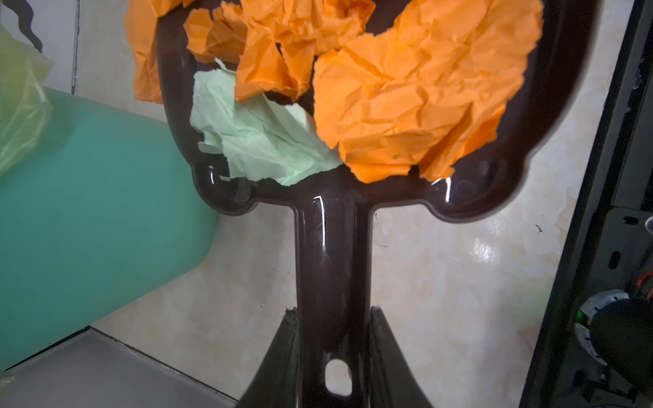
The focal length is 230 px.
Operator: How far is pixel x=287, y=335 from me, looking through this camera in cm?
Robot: 7.0
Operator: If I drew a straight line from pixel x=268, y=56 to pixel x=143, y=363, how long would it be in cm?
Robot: 57.2
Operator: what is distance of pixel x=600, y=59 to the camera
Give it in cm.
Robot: 20.7
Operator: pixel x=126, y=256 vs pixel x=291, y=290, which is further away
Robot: pixel x=291, y=290
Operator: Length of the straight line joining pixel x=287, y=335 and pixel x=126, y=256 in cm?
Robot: 20.3
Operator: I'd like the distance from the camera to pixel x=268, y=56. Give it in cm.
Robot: 7.3
